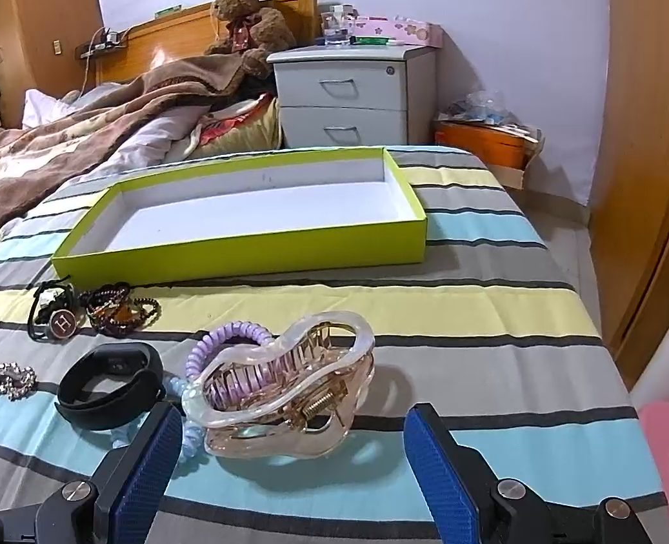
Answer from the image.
Operator: Which is closest to the camera between point (341, 449) and point (239, 148)?
Robot: Point (341, 449).
Operator: Which is closest to the camera between point (591, 115) and point (198, 146)?
Robot: Point (198, 146).
Operator: Which is closest to the camera between point (235, 56) and point (466, 359)?
Robot: Point (466, 359).
